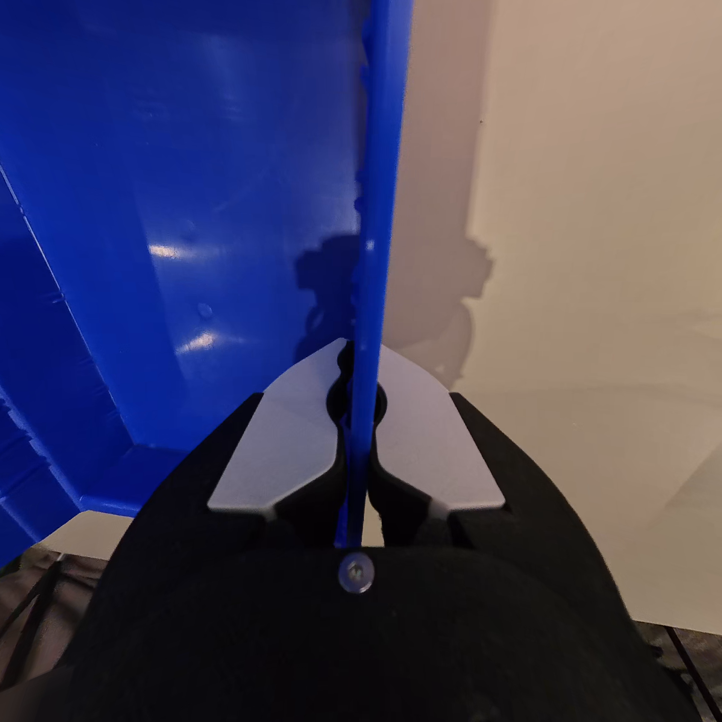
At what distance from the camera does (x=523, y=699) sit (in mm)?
38

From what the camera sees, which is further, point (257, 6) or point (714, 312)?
point (714, 312)

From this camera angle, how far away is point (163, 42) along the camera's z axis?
4.65 inches

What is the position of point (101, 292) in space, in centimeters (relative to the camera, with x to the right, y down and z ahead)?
(-15.6, -4.1, 18.2)

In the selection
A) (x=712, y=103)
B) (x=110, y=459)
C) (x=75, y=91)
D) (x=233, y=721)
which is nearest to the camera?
(x=233, y=721)

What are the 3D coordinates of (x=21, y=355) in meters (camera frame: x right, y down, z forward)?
(-0.192, -0.003, 0.171)

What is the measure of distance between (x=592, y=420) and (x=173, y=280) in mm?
259

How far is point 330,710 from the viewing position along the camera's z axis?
0.04m

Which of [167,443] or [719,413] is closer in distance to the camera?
[719,413]

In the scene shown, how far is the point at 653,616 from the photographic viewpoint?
0.30m

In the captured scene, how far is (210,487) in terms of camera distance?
2.68 inches

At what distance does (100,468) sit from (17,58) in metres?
0.23

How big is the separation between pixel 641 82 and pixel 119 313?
0.27 m

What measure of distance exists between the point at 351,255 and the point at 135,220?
114 mm

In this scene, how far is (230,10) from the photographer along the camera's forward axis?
0.365 feet

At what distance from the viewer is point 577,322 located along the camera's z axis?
6.07 inches

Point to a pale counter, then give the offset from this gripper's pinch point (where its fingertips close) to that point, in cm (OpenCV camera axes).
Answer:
(586, 273), offset (10.7, -3.4, -0.3)

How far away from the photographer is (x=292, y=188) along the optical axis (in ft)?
0.45
